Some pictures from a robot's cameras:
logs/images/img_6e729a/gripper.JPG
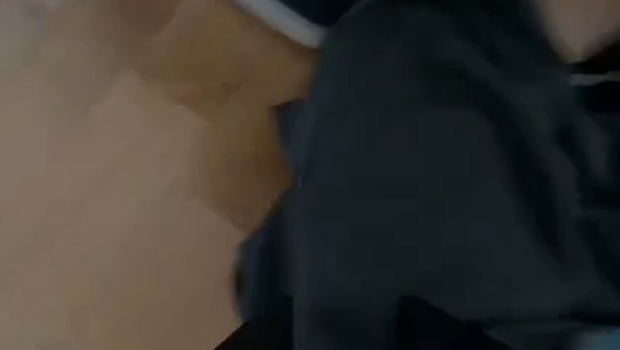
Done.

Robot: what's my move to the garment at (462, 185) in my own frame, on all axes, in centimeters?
4.5 cm right, then 1.5 cm up, then 6.5 cm forward.
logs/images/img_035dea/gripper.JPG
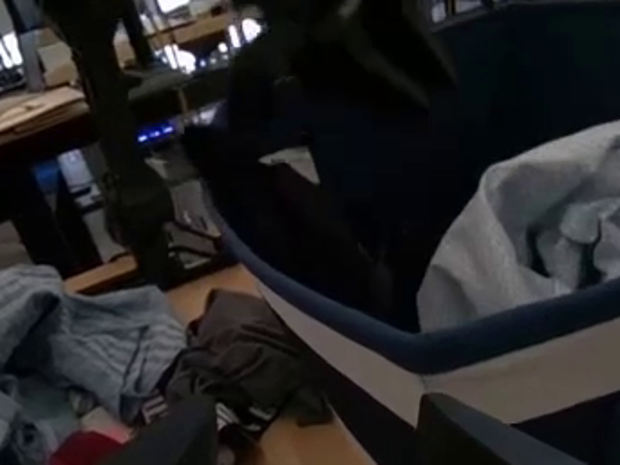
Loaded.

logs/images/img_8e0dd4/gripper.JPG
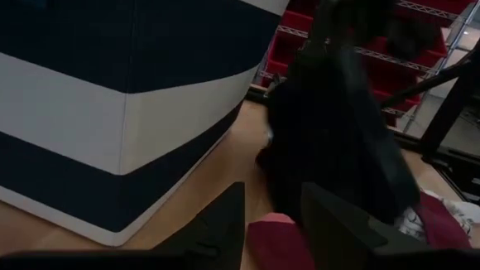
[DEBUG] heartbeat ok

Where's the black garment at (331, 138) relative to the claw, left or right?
Right.
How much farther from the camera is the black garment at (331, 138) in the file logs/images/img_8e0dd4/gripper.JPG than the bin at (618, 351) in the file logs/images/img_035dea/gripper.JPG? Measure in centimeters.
19.5 cm.
